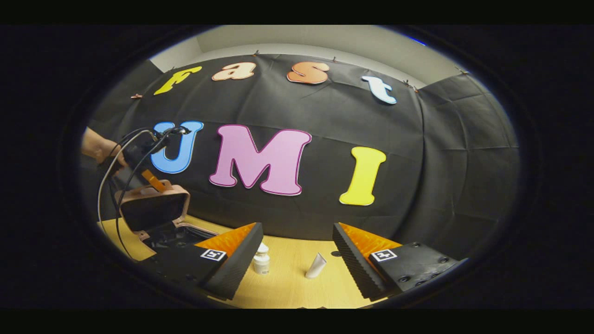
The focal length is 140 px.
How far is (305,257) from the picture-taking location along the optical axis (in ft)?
1.667

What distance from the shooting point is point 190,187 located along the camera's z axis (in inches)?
19.95

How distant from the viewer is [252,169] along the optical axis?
51.1 cm

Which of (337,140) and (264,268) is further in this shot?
(337,140)

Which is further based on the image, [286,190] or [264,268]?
[286,190]

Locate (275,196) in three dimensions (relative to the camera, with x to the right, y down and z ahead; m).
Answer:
(-0.084, 0.081, 0.547)

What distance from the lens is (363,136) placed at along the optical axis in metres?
0.519

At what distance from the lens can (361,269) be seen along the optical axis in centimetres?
6.3

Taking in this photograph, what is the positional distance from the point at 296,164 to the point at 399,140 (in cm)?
53.3

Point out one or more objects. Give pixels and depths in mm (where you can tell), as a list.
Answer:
- tube (316, 265): 332 mm
- lifted lid (153, 208)
- white bottle (261, 260): 323 mm
- table (287, 283)

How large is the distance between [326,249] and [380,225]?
33.1 centimetres

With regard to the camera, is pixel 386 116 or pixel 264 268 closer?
pixel 264 268

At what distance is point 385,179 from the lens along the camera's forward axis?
0.558m

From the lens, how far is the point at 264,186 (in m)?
0.530

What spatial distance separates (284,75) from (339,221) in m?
0.810

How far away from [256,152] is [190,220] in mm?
616

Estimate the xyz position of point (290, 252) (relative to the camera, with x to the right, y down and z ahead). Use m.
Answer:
(-0.029, 0.367, 0.528)

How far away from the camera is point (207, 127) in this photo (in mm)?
470
